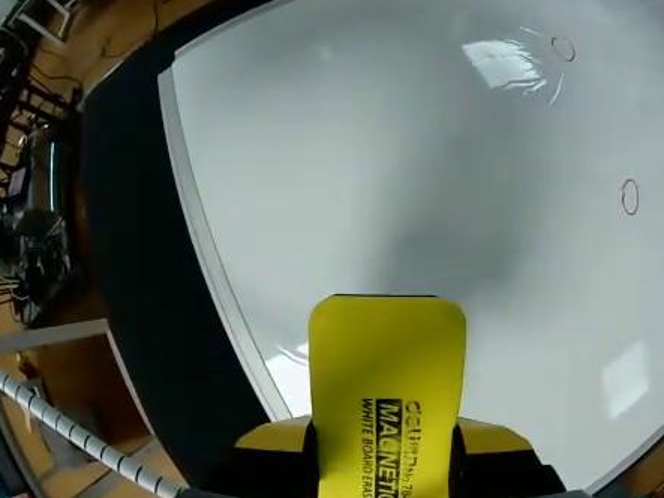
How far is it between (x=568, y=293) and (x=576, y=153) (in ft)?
0.388

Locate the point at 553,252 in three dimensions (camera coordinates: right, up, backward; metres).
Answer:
(0.162, 0.001, -0.192)

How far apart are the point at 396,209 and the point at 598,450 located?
11.39 inches

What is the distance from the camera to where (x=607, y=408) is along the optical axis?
6.65 inches

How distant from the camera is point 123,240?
0.244m

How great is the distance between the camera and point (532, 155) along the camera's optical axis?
0.660ft

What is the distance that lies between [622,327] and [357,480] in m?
0.255

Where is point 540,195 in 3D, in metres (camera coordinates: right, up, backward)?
(0.153, 0.045, -0.198)

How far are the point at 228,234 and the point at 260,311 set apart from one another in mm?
61

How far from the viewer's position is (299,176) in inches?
8.78

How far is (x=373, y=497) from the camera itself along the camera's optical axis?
0.080 meters

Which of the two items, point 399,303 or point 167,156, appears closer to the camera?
point 399,303

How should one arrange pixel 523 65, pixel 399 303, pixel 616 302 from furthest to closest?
pixel 523 65 > pixel 616 302 > pixel 399 303

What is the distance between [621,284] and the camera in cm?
18.0

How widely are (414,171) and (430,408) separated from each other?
0.168 meters

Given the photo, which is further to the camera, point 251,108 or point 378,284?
point 251,108

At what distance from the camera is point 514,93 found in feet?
0.681

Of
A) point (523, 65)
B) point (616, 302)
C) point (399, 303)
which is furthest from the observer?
point (523, 65)

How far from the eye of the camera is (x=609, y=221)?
18.6cm

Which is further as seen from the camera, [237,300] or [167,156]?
[167,156]

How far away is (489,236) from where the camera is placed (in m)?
0.201

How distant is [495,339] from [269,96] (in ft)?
0.836

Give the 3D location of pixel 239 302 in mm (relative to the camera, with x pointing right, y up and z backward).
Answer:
(-68, -37, -221)
